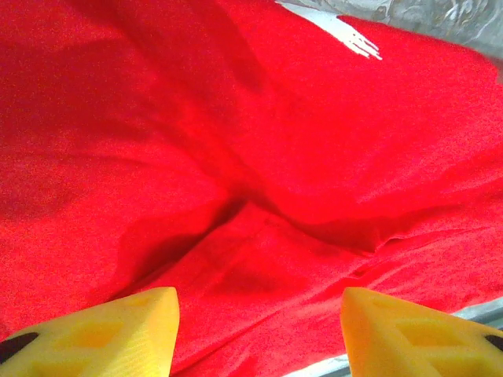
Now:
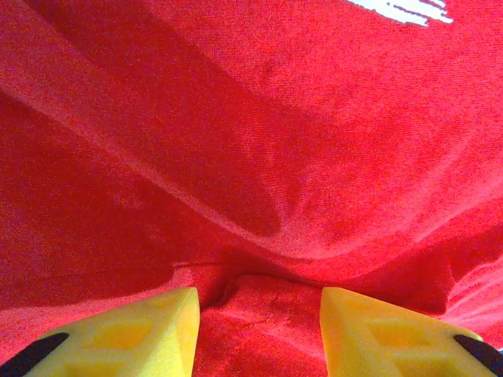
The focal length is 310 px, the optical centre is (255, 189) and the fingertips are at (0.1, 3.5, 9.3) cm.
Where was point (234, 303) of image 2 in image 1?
[240, 222]
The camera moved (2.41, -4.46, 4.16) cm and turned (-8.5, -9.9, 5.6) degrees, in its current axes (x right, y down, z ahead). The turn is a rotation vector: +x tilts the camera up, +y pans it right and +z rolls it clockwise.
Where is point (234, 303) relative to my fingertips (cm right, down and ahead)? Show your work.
Match in image 1: (240, 222)
Lens distortion: small
Corrected for the turn = (240, 222) rotated by (8.5, 9.9, -5.6) degrees = (295, 175)
Shift in y = 175 − 303 = -128 px
Pixels from centre = 175 − 189 = -14 px
Depth = (focal length × move down − pixels from centre × move ahead) / shift = (310 × (-4.46) − (-14) × 4.16) / (-128) = (-1382.6 − (-58.24)) / (-128) = -1324.36 / (-128) = 10.3 cm
Right of the camera = (x − centre x) × depth / focal length = (234 − 255) × 10.3 / 310 = -0.7 cm
Down from the camera = (y − centre y) × depth / focal length = (303 − 189) × 10.3 / 310 = 3.8 cm
Offset = (right, down, depth) − fingertips = (-0.7, 3.8, 10.3) − (0.1, 3.5, 9.3) = (-0.8, 0.3, 1.0) cm
Between the fingers? maybe
